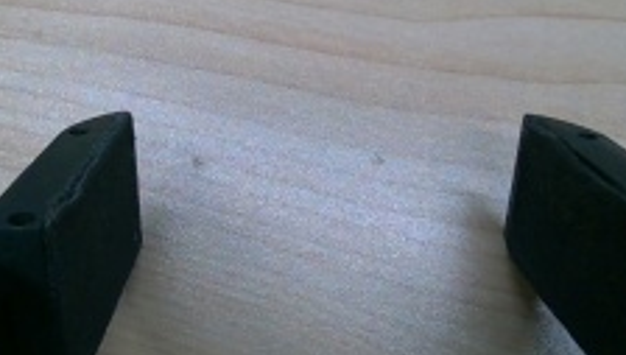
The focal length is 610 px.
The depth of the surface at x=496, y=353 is 10.0 cm.
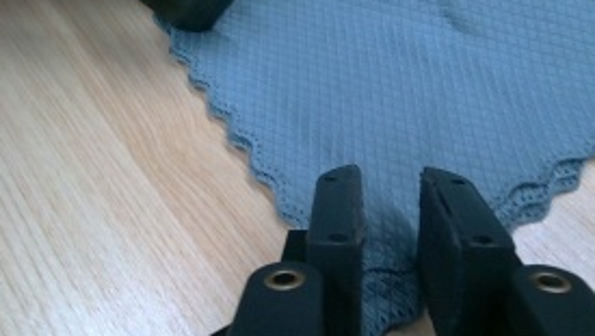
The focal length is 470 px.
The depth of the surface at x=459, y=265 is 6.7 cm.
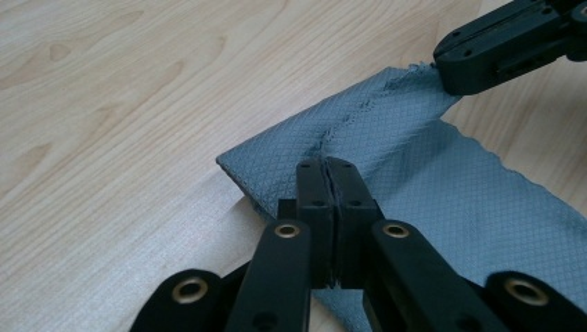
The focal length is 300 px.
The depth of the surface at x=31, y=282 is 12.0 cm.
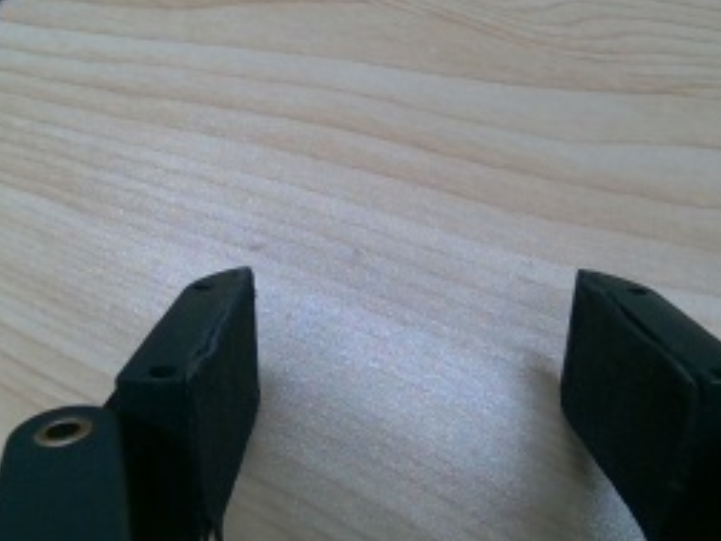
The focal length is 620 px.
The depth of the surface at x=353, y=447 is 10.1 cm.
